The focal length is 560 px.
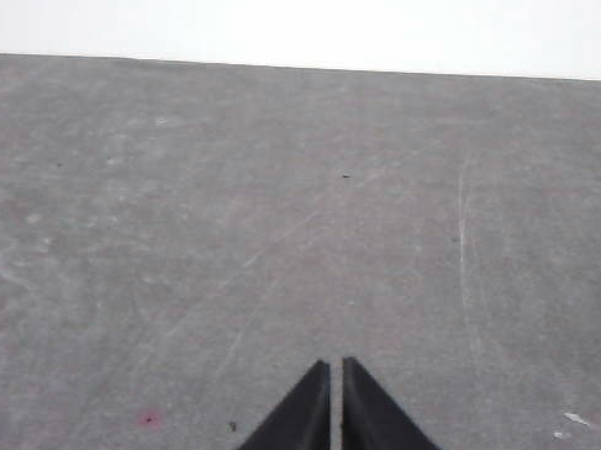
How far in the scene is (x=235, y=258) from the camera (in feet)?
1.162

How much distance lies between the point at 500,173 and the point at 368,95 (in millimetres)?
208

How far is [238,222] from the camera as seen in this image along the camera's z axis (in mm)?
391

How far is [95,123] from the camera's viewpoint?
52.9 cm

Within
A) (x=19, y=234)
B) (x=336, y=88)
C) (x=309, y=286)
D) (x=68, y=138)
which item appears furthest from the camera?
(x=336, y=88)

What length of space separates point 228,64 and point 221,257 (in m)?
0.408

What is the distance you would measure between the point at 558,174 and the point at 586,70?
0.962 feet

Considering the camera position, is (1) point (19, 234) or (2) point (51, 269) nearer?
(2) point (51, 269)

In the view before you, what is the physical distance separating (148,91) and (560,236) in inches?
17.09

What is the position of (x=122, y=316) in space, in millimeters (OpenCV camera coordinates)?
(-95, 49, 307)

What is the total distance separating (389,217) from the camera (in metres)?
0.402

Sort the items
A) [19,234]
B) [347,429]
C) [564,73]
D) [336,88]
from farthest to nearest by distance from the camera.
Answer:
1. [564,73]
2. [336,88]
3. [19,234]
4. [347,429]

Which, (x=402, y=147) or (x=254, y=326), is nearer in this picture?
(x=254, y=326)

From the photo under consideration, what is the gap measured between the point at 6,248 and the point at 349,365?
307 mm

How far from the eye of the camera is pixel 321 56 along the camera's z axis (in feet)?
2.273

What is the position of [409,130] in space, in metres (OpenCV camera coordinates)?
(0.106, -0.093, 0.541)

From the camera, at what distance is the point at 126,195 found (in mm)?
419

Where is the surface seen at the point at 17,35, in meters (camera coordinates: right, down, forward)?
(-0.336, -0.226, 0.701)

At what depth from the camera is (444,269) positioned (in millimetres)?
349

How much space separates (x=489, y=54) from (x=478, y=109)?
122 millimetres

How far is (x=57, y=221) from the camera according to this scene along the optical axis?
387mm

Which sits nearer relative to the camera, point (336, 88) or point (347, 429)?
point (347, 429)

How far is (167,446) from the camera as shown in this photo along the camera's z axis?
0.238m
